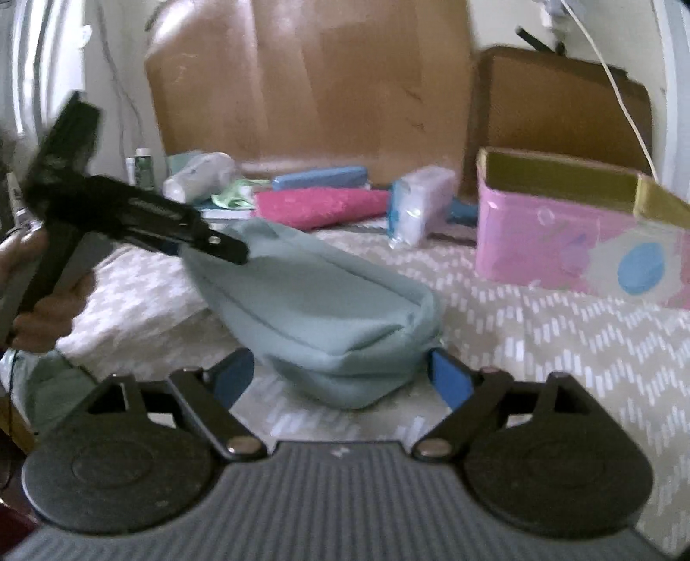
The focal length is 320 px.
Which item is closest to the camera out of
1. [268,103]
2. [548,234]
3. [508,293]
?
[548,234]

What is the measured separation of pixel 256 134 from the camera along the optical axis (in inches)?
23.61

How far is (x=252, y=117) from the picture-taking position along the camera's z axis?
1.914 ft

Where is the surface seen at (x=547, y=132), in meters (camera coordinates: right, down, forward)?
(0.319, -0.226, 0.380)

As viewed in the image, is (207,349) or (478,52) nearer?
(207,349)

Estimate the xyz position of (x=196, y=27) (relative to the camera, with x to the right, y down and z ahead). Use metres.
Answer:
(-0.335, -0.571, 0.497)

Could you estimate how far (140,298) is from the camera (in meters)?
0.236

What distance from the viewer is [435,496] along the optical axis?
0.042 m

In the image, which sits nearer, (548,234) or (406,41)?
(548,234)

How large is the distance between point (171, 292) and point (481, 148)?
472 millimetres

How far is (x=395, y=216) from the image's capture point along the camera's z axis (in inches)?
11.40

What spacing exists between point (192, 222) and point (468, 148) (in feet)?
1.463

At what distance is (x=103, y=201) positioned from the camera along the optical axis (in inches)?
5.79

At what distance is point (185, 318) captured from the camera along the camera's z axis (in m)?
0.212

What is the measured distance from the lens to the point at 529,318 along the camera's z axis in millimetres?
183

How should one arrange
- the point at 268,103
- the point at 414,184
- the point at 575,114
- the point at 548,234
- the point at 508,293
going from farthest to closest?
1. the point at 268,103
2. the point at 575,114
3. the point at 414,184
4. the point at 508,293
5. the point at 548,234

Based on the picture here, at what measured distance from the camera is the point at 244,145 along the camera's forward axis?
0.624 meters

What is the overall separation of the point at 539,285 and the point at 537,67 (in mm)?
386

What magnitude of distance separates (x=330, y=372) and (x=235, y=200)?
41.7 centimetres

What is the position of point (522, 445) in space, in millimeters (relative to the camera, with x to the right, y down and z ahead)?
(36, 34, 50)

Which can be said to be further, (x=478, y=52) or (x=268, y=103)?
(x=268, y=103)

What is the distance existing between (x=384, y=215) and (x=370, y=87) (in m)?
0.282

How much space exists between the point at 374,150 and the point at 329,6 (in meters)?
0.297
